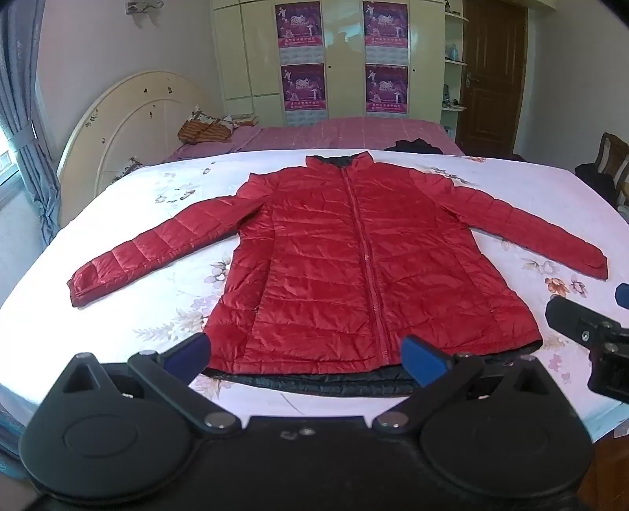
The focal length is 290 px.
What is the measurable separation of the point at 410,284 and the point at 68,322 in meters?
0.57

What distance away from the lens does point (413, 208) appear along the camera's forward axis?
21.87 inches

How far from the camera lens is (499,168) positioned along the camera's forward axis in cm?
74.0

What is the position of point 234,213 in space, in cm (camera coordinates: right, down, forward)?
(-14.5, -10.4, 53.8)

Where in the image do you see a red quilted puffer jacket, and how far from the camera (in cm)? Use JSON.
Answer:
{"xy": [346, 252], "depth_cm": 45.0}

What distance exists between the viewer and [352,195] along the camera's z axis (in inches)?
23.55

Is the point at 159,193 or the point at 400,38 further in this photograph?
the point at 400,38

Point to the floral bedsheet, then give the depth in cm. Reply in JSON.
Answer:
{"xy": [511, 189], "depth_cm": 63.9}

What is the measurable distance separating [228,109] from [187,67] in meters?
0.74

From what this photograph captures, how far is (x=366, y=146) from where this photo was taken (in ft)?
4.98

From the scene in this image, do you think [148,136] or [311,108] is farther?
[311,108]

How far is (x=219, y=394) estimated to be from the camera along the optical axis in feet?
0.96

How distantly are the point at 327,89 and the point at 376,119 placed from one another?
61.1 centimetres

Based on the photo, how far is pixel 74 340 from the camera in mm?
342

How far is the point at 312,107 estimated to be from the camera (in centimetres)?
227.0

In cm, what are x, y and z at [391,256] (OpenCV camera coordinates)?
(12.6, -1.8, 44.1)

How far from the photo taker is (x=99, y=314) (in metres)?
0.38

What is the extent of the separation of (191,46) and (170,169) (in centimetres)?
158.1

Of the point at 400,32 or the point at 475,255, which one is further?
the point at 400,32
